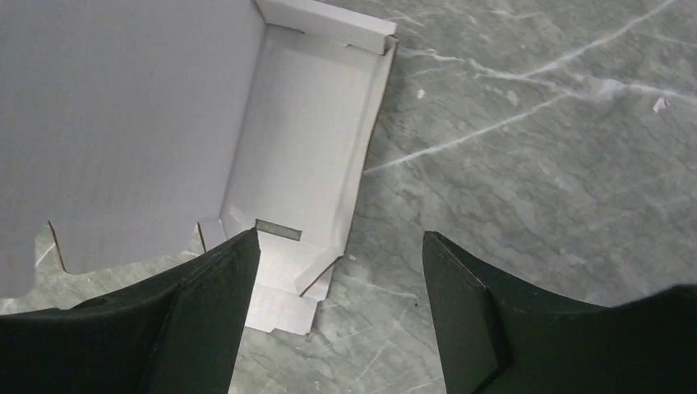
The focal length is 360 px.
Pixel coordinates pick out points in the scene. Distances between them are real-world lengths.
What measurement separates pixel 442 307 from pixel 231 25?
16.8 centimetres

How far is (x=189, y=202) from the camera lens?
0.620 ft

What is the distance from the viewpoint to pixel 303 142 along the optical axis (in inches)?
8.61

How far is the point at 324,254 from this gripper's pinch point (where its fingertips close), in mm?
78

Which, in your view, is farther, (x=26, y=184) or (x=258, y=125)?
(x=258, y=125)

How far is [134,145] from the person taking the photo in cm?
14.1

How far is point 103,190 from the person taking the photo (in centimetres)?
13.3

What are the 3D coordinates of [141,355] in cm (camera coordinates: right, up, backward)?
(-4.1, -3.1, -6.8)

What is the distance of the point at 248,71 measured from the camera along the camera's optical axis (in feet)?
0.691

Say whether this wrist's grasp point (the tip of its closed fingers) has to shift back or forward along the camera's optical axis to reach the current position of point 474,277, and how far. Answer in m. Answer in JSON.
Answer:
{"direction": "back", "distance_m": 0.058}

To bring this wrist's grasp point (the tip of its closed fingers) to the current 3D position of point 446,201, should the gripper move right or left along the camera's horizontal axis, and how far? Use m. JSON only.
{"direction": "right", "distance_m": 0.062}

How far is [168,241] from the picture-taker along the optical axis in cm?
18.0

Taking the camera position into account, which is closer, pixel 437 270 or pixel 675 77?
pixel 437 270

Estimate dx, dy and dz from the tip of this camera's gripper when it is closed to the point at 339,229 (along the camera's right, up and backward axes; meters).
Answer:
(-0.004, -0.003, -0.073)

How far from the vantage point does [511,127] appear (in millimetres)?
213

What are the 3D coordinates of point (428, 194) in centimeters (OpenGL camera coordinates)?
(4.5, 0.0, -21.8)

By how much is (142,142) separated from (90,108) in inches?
1.06

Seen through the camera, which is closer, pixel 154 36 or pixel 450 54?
pixel 154 36

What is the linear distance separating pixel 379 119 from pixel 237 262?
0.128 metres

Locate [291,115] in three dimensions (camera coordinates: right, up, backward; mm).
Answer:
(-39, 49, -218)

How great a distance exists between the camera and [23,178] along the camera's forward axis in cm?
10.4

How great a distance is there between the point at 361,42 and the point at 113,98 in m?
0.133

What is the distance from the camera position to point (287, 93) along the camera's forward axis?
0.217 m

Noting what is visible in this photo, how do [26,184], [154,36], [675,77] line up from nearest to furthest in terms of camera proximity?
[26,184] < [154,36] < [675,77]

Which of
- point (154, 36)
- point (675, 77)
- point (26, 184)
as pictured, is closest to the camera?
point (26, 184)

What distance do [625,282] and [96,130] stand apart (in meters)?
0.284

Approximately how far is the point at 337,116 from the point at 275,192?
0.060 m
